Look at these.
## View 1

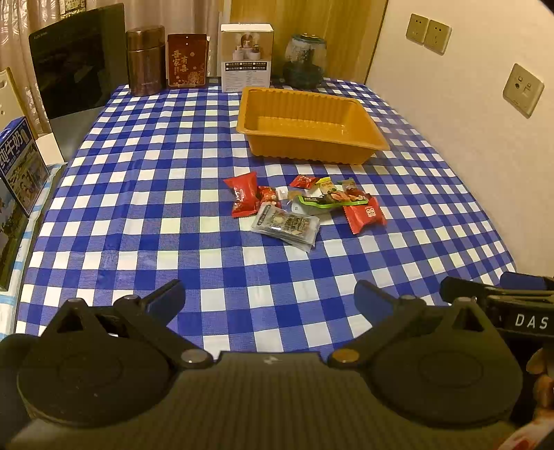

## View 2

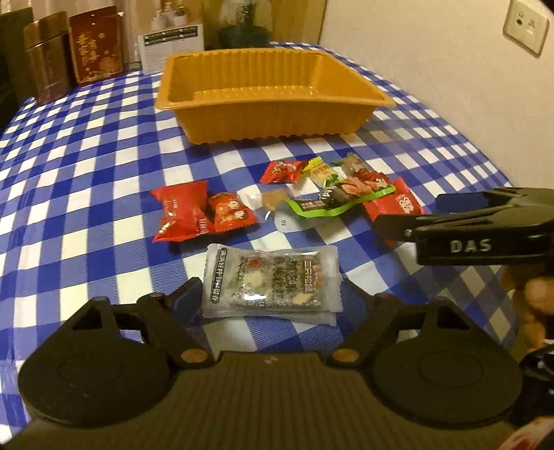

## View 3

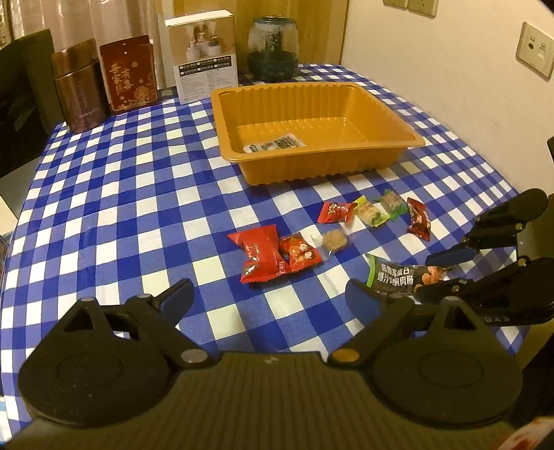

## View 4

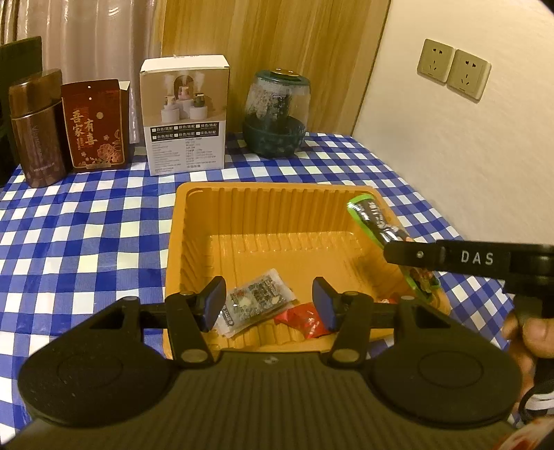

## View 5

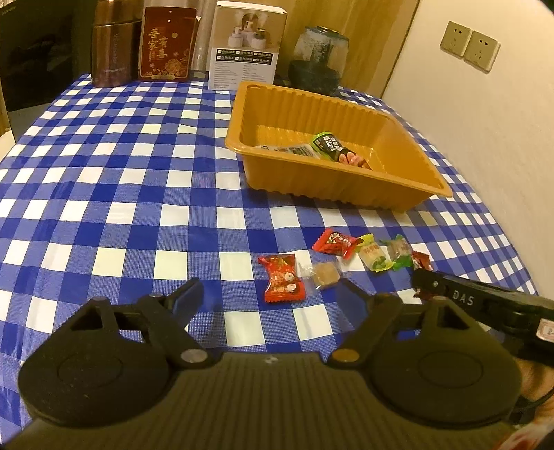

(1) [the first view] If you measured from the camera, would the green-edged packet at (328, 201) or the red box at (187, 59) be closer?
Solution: green-edged packet
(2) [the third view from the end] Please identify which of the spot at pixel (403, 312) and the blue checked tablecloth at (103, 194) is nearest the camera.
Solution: spot at pixel (403, 312)
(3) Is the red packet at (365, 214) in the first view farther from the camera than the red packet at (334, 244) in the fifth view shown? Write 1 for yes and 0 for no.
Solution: 1
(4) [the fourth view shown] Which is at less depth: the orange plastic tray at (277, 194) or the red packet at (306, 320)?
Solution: red packet
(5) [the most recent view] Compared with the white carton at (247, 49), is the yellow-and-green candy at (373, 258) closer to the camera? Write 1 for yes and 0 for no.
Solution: 1
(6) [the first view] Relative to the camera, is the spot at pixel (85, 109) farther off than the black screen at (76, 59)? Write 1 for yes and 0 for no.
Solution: 1
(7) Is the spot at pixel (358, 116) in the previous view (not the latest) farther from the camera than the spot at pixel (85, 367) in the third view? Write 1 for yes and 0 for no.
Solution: 1
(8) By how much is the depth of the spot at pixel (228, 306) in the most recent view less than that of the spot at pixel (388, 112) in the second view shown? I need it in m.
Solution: 0.205
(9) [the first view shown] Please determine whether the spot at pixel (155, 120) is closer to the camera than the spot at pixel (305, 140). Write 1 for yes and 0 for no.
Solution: 0
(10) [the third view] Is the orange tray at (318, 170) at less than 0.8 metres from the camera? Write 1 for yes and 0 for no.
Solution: 1
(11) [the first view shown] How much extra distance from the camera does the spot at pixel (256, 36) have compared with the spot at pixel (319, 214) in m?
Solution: 0.150
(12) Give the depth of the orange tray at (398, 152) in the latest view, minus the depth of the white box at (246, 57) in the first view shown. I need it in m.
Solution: -0.211
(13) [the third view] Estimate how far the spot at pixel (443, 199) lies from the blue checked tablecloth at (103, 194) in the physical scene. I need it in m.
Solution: 0.486
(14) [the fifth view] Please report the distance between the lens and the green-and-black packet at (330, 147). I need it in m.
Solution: 0.355
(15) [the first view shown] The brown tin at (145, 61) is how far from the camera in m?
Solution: 0.524
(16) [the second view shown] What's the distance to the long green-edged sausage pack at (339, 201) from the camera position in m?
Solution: 0.188
